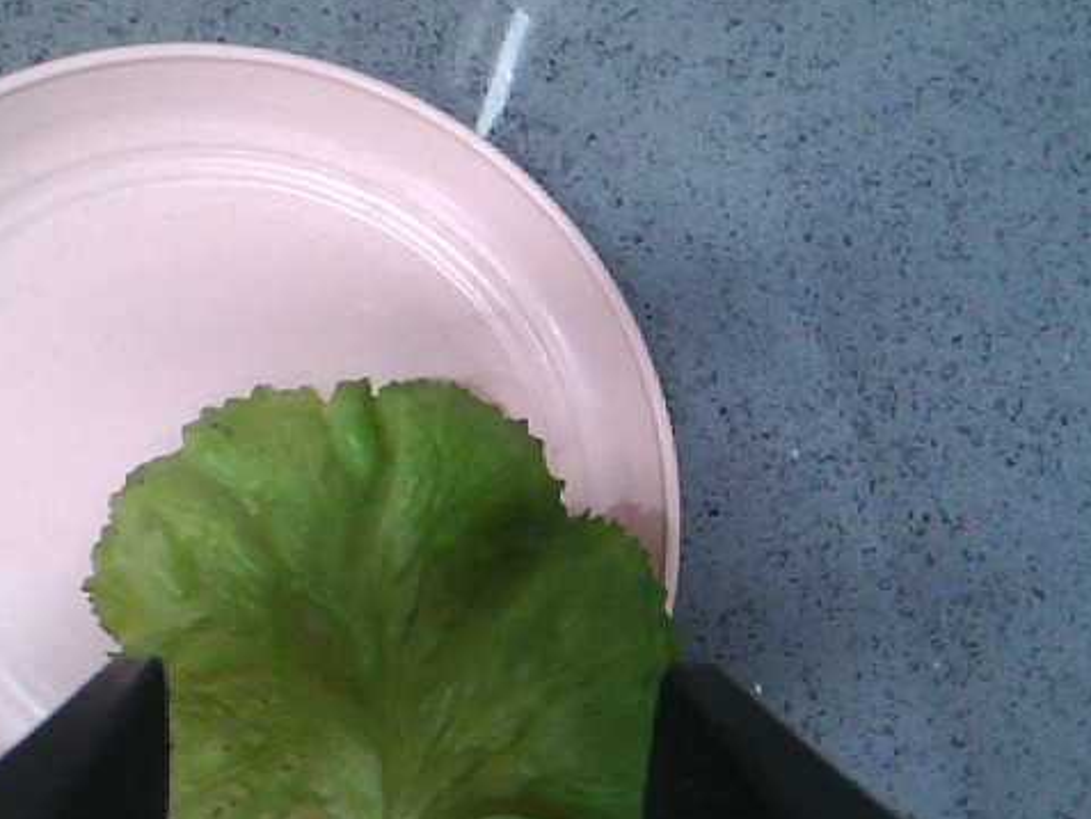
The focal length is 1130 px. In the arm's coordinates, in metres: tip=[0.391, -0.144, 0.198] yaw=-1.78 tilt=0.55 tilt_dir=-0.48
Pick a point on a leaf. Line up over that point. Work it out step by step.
Leaf: at (415, 657)
Where the gripper would land: (329, 699)
Gap right in the picture ≈ 0.016 m
Gap up in the picture ≈ 0.008 m
Picture right, in the arm's axes = (cos(yaw), sin(yaw)) = (cos(-1.78), sin(-1.78)) = (-0.208, -0.978)
Picture up, in the arm's axes = (-sin(yaw), cos(yaw)) = (0.978, -0.208)
Move = gap right × picture right + gap up × picture up = 0.016 × (-0.208, -0.978) + 0.008 × (0.978, -0.208) = (0.004, -0.017) m
Target = tip + move = (0.391, -0.144) + (0.004, -0.017) = (0.395, -0.161) m
Length of the move = √(0.004² + (-0.017)²) = 0.017 m
Already lined up (within 0.02 m)? 0.017 < 0.02, so yes
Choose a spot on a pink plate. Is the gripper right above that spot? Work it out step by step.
Pink plate: at (126, 236)
Where the gripper would land: (329, 699)
Gap right in the picture ≈ -0.045 m
Gap up in the picture ≈ 0.101 m
Picture right, in the arm's axes = (cos(yaw), sin(yaw)) = (cos(-1.78), sin(-1.78)) = (-0.208, -0.978)
Picture up, in the arm's axes = (-sin(yaw), cos(yaw)) = (0.978, -0.208)
Move = gap right × picture right + gap up × picture up = -0.045 × (-0.208, -0.978) + 0.101 × (0.978, -0.208) = (0.108, 0.023) m
Target = tip + move = (0.391, -0.144) + (0.108, 0.023) = (0.499, -0.121) m
Length of the move = √(0.108² + 0.023²) = 0.110 m
Lined up (within 0.02 m)? 0.110 ≥ 0.02, so no
